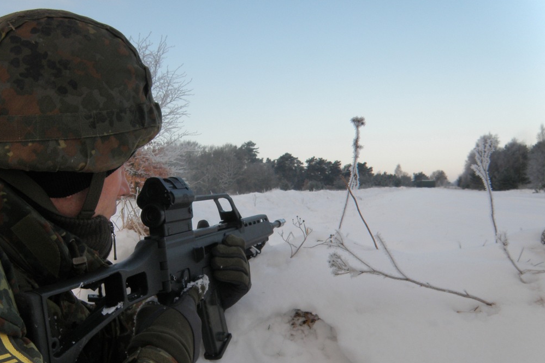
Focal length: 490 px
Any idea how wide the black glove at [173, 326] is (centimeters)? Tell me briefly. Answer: About 10.4 centimeters across.
